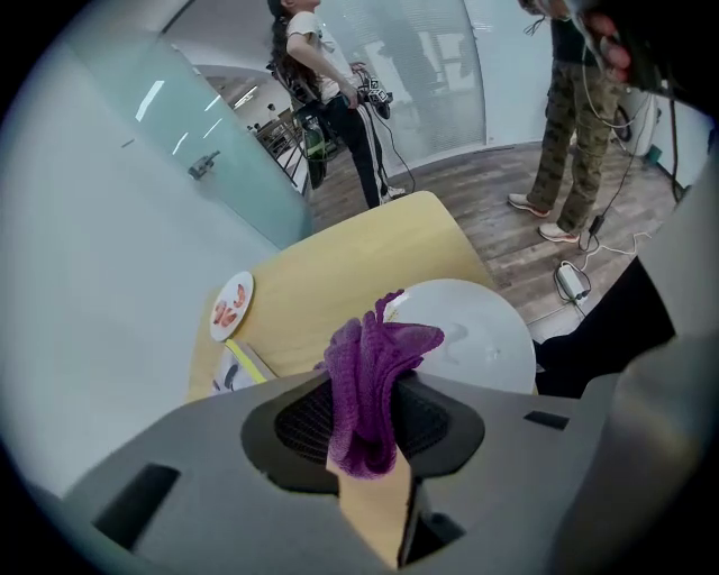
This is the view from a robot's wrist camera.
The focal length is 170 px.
I want the one farther from the camera, the spot at (x=300, y=414) or the spot at (x=407, y=283). The spot at (x=407, y=283)
Report the depth value at the spot at (x=236, y=253). (in cm) A rough figure will do. Around 79 centimetres
Find the distance between the spot at (x=425, y=153) and the camera. (in cm) A rough figure will do. Around 136 centimetres
Compare the depth of the spot at (x=340, y=361) and the spot at (x=220, y=262). Which is farther? The spot at (x=220, y=262)
Now find how far the spot at (x=340, y=361) is from the spot at (x=236, y=253). (in cm) A rough figure will do. Around 98 centimetres
Let me check the distance from the spot at (x=220, y=262) to the spot at (x=425, y=153). (in cm) A rough figure will do. Around 190 centimetres
Checking: how far is the spot at (x=412, y=389) from my camera right now, in cm? A rough figure will do. Around 8 centimetres
